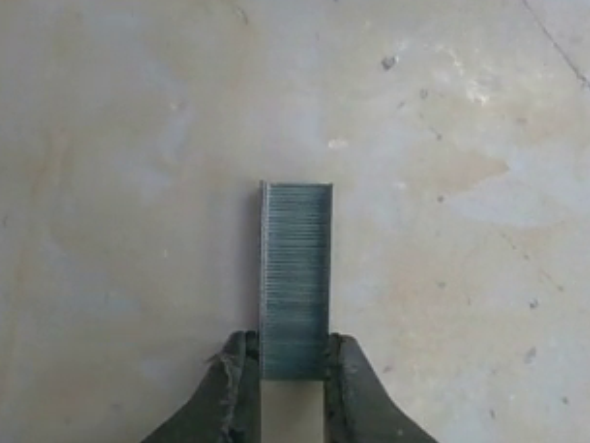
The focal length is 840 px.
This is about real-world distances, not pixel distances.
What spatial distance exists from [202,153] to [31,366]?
49 mm

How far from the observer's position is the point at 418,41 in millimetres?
161

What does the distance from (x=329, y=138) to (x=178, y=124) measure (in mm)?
28

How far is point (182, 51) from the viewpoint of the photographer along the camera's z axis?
156 mm

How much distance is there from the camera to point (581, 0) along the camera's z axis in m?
0.166

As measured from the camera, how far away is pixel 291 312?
15.3cm

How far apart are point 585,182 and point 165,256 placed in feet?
0.270

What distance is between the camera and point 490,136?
0.162 m

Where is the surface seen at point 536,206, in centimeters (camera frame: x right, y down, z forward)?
(4.7, -0.3, 16.2)

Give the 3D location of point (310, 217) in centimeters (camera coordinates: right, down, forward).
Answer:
(0.3, -0.1, 15.4)

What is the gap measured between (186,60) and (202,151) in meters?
0.017

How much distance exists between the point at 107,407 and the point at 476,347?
70 millimetres

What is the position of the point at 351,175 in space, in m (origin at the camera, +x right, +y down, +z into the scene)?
(0.011, -0.009, 0.158)

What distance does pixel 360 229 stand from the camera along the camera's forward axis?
0.158m

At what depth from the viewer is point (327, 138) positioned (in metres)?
0.158

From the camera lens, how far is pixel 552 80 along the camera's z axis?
0.164 m

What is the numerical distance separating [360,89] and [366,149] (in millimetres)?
11

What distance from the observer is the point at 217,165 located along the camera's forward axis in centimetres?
15.5
